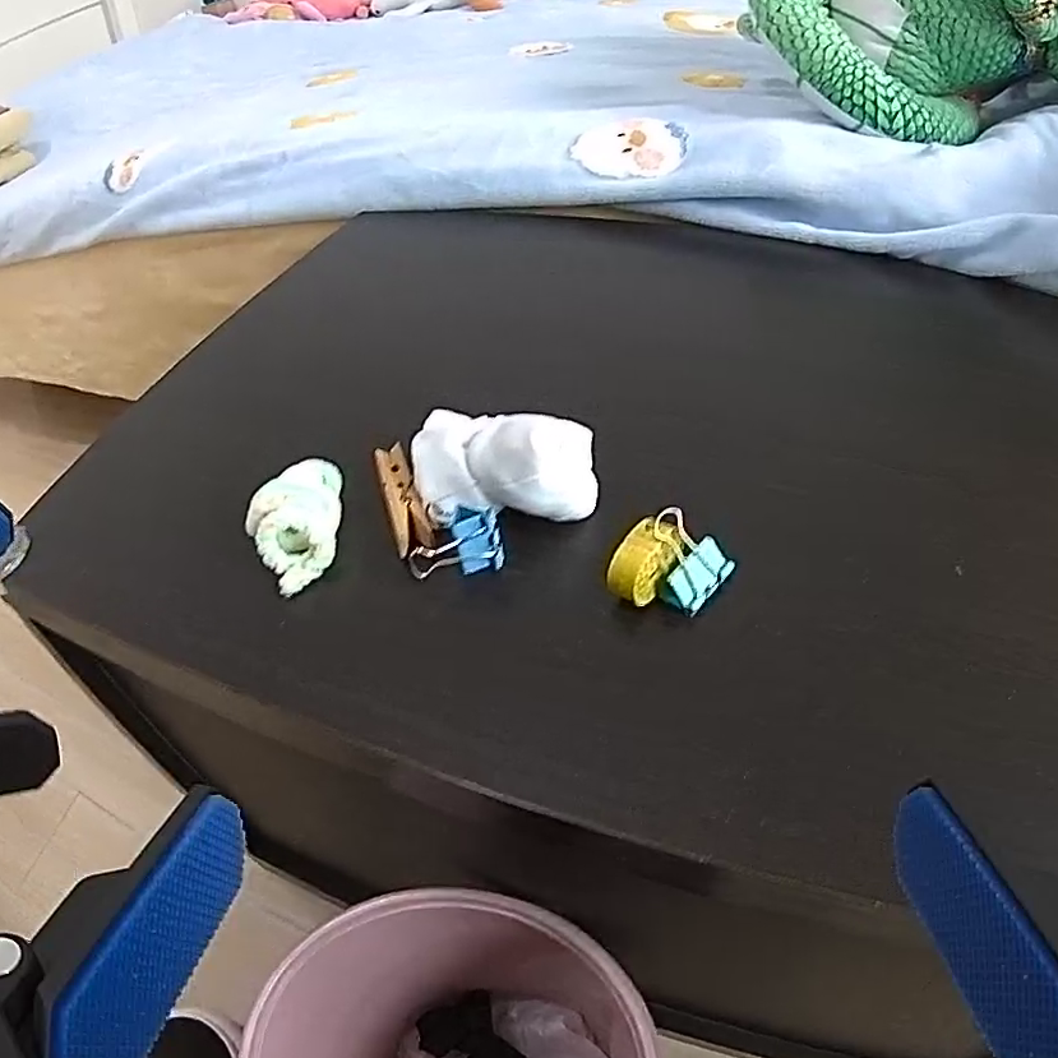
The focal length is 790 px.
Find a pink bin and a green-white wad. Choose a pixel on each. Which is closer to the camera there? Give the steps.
Pink bin: pixel (296, 1034), depth ≈ 35.8 cm
Green-white wad: pixel (296, 523), depth ≈ 27.9 cm
Comparison: 27.9 < 35.8
Closer: green-white wad
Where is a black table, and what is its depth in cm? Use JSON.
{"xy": [883, 409], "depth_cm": 33.0}
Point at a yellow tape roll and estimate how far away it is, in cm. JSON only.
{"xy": [641, 555], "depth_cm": 25.9}
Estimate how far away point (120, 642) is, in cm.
28.4
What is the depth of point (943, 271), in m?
0.420
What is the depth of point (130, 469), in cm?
36.1
